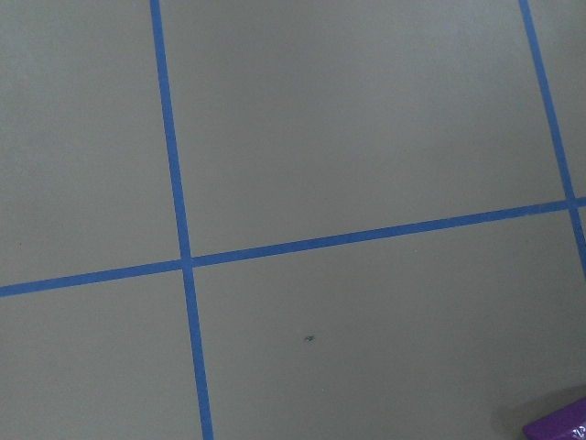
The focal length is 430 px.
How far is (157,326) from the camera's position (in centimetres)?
41.3

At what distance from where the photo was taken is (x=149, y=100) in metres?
0.44

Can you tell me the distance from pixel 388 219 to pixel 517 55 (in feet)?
0.76

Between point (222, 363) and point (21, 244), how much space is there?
0.23 m

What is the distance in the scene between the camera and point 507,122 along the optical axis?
1.479ft

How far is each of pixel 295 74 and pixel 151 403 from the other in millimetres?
358

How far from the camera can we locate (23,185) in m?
0.42

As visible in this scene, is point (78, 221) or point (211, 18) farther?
point (211, 18)

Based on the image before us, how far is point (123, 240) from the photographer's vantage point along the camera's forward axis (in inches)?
16.60

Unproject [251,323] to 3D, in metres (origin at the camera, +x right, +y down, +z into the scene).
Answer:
(-0.041, 0.098, 0.417)

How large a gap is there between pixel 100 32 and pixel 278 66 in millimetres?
191

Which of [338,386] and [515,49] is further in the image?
[515,49]

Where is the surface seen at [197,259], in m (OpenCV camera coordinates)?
(-0.095, 0.037, 0.422)

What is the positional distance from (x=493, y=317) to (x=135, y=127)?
1.343 feet

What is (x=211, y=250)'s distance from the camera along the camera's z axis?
424 mm

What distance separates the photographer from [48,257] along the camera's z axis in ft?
1.37

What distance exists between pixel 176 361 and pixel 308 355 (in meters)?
0.13

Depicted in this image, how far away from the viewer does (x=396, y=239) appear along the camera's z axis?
432 millimetres

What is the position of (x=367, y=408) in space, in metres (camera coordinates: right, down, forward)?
(0.072, 0.179, 0.411)

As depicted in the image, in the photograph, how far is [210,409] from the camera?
0.41 metres
